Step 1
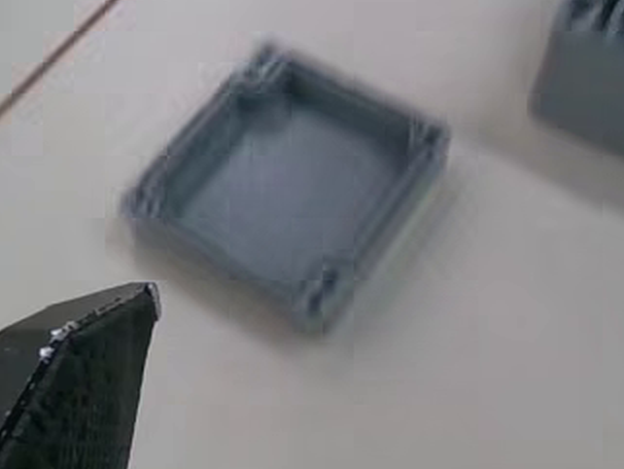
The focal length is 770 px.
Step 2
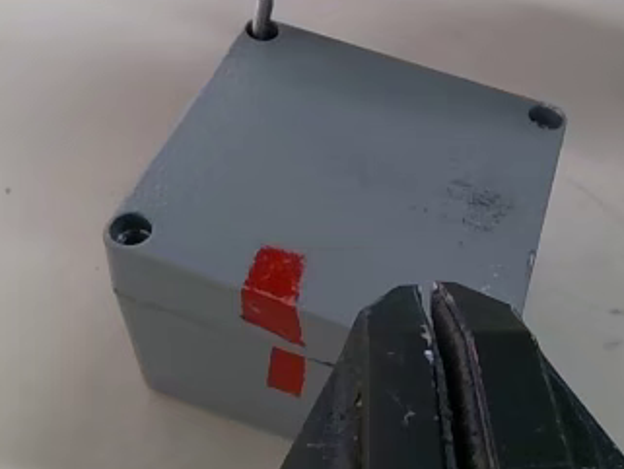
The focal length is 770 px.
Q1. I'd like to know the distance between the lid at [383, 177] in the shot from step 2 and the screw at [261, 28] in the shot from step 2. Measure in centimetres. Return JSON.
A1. {"result_cm": 5.0}

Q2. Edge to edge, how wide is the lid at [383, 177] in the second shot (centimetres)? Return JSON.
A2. {"result_cm": 7.4}

